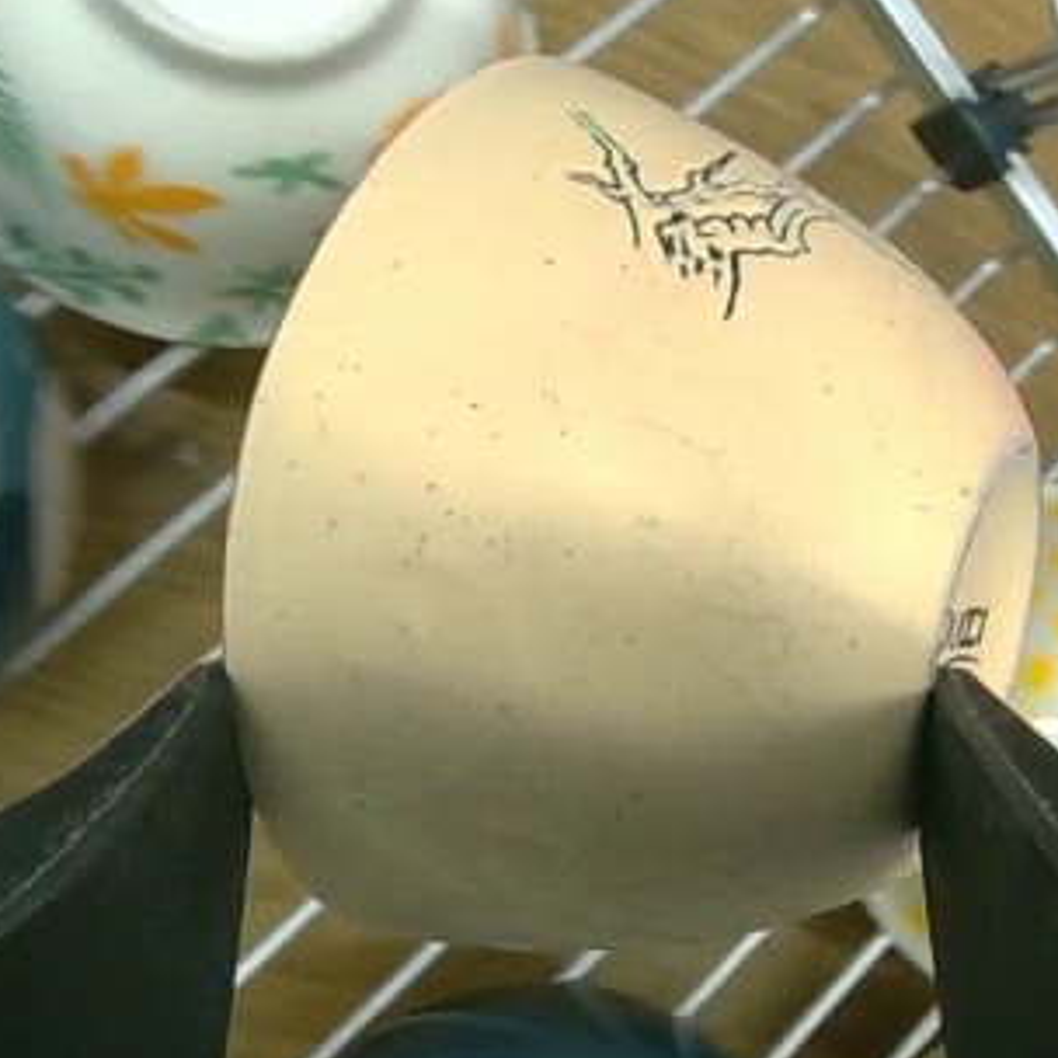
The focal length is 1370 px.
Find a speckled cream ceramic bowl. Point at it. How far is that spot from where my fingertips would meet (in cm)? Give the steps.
Where the fingertips would meet: pixel (597, 703), depth ≈ 14.9 cm
Speckled cream ceramic bowl: pixel (624, 454), depth ≈ 12.6 cm
Forward = object depth - fingertip depth = 12.6 - 14.9 = -2.3 cm
Right of the fingertips ≈ 0.3 cm
Down from the fingertips ≈ -2.6 cm
Distance = √(forward² + right² + down²) = √((-2.3)² + 0.3² + (-2.6)²) = 3.5 cm
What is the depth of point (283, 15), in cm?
21.1
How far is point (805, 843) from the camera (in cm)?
14.0
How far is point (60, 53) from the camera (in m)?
0.21
